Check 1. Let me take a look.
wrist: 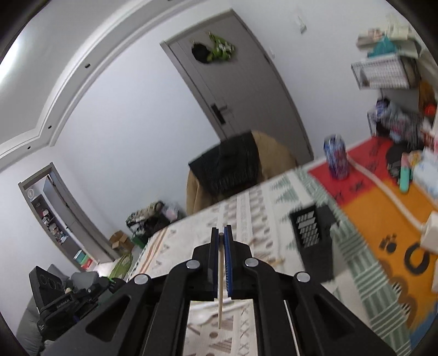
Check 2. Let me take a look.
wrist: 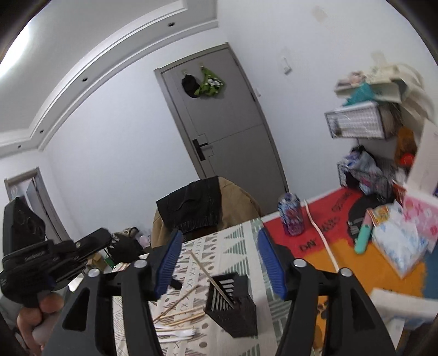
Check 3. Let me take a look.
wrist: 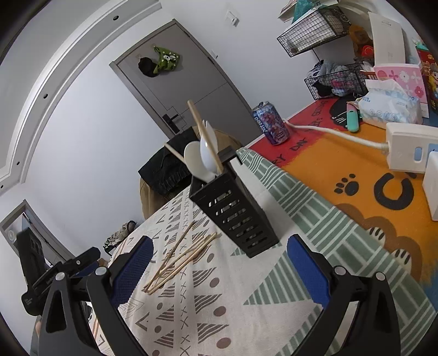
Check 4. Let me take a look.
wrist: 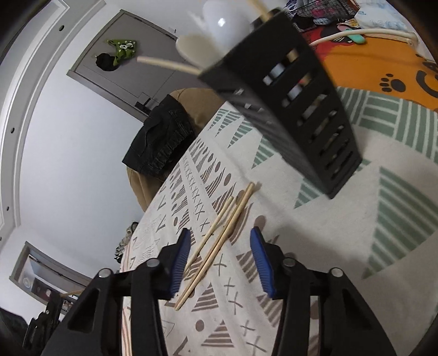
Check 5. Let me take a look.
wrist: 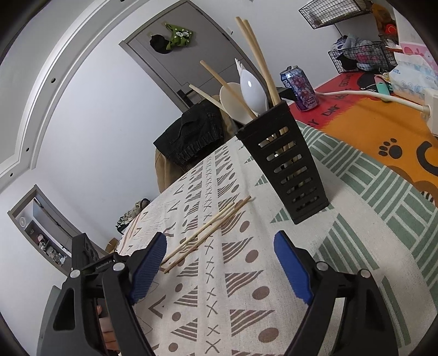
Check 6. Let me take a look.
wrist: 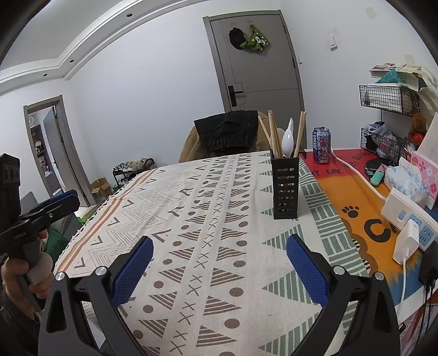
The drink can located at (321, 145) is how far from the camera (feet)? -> It's 1.5 feet away.
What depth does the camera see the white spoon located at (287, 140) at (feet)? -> Its depth is about 0.9 feet.
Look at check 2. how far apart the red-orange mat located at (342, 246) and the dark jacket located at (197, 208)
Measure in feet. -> Close to 1.8 feet.
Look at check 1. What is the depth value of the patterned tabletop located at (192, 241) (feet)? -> Estimated at 1.7 feet.
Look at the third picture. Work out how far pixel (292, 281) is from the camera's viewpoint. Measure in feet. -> Depth: 0.5 feet.
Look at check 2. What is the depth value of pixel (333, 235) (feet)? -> Close to 1.2 feet.
